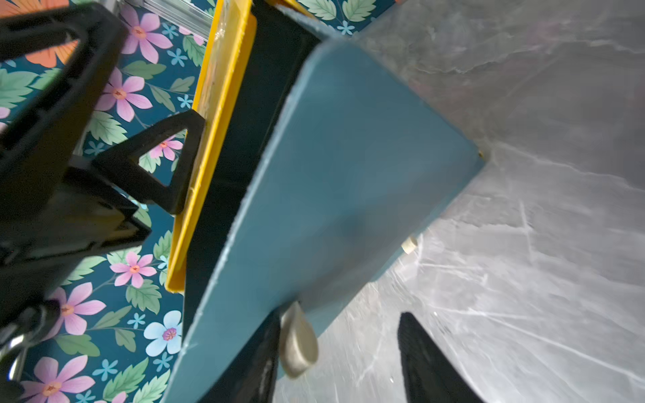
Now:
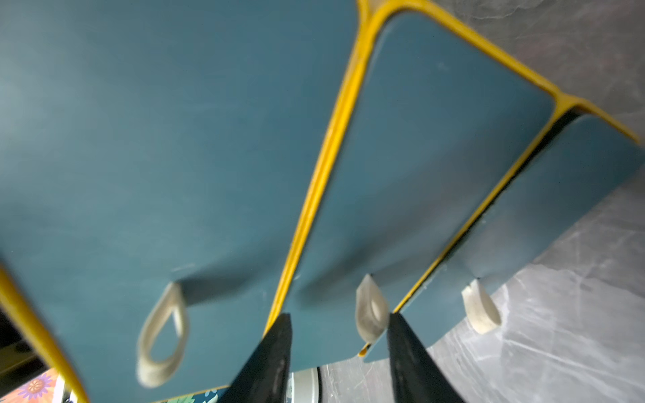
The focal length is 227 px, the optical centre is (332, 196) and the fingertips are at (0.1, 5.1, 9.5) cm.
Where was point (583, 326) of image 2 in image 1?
[455, 246]
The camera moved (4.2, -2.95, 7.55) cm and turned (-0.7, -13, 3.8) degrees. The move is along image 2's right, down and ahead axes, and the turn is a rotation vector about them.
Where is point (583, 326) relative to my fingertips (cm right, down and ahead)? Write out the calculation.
In image 1: (455, 246)
Lens distortion: small
Without the rotation = (455, 246) rotated by (0.7, 13, -3.8) degrees = (536, 240)
Parallax in y = 240 - 326 = -86 px
Pixels from centre = 240 - 196 = 44 px
Depth = (focal length * move down - pixels from centre * move ahead) / parallax = (227 * (-2.95) - 44 * 7.55) / (-86) = (-669.65 - 332.2) / (-86) = -1001.85 / (-86) = 11.6 cm
Right of the camera: about 12.9 cm
Down from the camera: about 6.3 cm
Offset = (right, down, depth) - fingertips = (12.9, 6.3, 11.6) - (0.1, 5.1, 9.5) = (12.8, 1.2, 2.1) cm
Between the fingers? no
